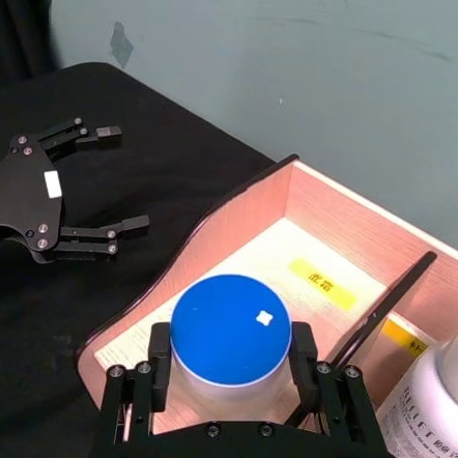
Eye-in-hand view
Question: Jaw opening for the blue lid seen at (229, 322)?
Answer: 4.4 centimetres.

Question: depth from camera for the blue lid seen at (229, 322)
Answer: 15.4 centimetres.

